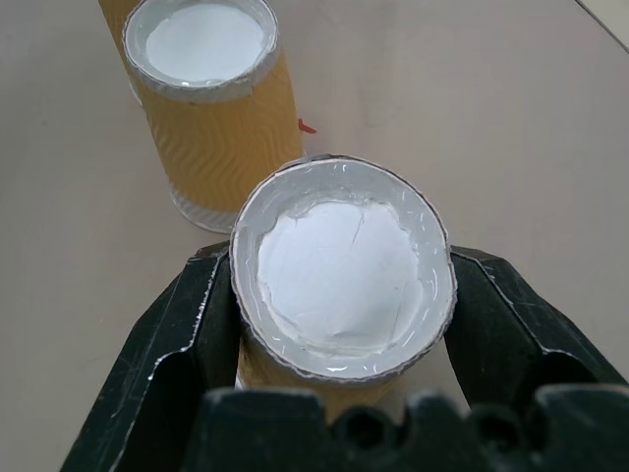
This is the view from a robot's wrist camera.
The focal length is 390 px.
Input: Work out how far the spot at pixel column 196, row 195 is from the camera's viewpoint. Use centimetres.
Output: 16.6 cm.
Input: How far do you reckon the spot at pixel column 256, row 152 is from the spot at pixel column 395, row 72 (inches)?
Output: 5.4 in.
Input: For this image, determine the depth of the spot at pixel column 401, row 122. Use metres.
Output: 0.224 m.
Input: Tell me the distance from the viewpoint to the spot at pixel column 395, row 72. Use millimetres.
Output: 242 mm.
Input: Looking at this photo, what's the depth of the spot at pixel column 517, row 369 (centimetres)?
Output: 6.4 cm.
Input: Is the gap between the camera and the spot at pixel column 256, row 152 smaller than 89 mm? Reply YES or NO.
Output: NO.
